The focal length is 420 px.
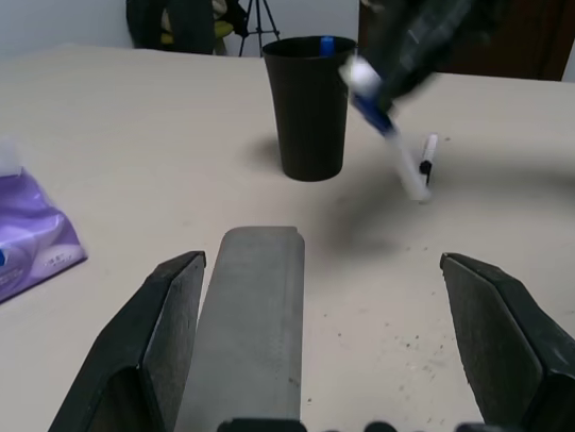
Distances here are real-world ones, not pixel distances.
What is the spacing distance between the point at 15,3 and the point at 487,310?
1669 millimetres

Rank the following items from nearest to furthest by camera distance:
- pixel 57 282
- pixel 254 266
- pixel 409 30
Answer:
pixel 409 30 → pixel 254 266 → pixel 57 282

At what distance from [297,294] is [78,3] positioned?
166.7 cm

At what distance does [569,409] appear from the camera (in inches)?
2.77

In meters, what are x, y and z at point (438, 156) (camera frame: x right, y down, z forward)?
(0.152, -0.060, 0.420)

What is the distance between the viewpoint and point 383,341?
23.7cm

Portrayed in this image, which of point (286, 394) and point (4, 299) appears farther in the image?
point (4, 299)

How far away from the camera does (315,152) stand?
0.372 meters

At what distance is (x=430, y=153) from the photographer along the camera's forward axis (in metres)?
0.412

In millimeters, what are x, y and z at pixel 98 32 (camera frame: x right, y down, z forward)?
(-729, -707, 1582)

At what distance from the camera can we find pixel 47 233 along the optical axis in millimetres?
277

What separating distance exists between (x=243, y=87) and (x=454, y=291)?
1.933 ft

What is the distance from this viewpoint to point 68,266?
0.983ft

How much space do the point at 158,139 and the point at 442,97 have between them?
0.377m

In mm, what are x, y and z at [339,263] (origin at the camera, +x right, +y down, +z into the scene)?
(37, 33, 294)

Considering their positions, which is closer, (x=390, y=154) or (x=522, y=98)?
(x=390, y=154)

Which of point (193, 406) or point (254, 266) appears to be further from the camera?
point (254, 266)

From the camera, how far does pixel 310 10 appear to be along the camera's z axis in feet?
7.300

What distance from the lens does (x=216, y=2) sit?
1.612 m

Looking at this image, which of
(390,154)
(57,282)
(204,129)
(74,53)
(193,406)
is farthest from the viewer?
(74,53)

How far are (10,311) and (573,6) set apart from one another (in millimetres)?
2315

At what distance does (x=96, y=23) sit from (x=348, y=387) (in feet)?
5.761

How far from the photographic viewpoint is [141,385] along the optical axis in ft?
0.248
